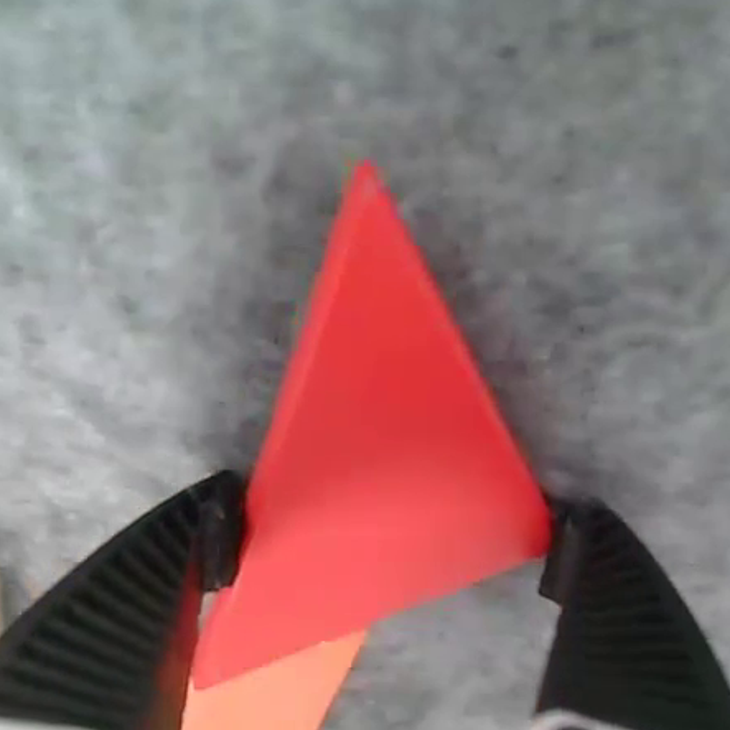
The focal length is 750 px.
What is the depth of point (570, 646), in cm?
8.9
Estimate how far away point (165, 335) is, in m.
0.106
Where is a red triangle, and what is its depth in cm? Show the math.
Location: (394, 496)
Endpoints: (273, 422), (545, 512)
Size in pixels = √((545 - 273)² + (512 - 422)²) = 287 px
Actual size ≈ 4.4 cm
Distance from the camera = focal length · actual size / size in pixels = 750 · 4.4 / 287 = 11.5 cm
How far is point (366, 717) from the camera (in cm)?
15.2
